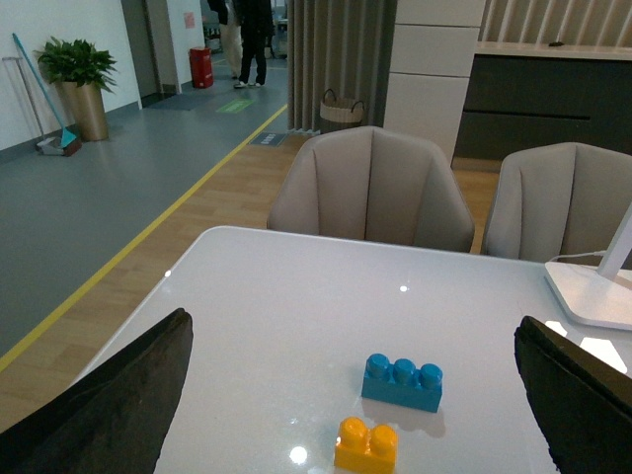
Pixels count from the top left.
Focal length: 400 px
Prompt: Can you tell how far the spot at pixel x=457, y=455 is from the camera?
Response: 0.433 m

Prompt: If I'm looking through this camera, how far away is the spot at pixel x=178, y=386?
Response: 0.092 m

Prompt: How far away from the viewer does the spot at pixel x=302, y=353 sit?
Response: 0.568 m

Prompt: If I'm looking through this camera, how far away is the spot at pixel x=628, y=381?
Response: 0.076 m

